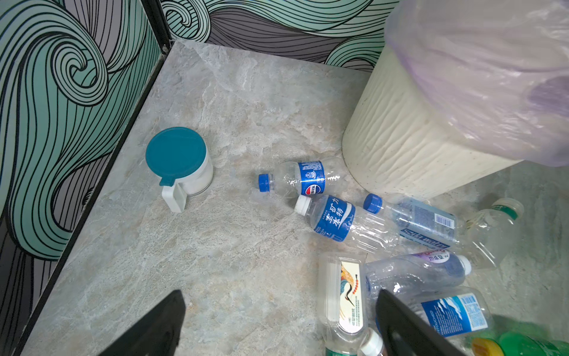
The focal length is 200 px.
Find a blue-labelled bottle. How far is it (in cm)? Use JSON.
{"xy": [317, 177], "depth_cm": 33.7}
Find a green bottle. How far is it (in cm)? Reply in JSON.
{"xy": [514, 344], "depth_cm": 28.1}
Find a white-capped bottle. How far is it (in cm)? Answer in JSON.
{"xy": [340, 221], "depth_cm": 30.6}
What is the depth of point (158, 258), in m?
0.31
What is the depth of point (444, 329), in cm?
26.5
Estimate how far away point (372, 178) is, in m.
0.37
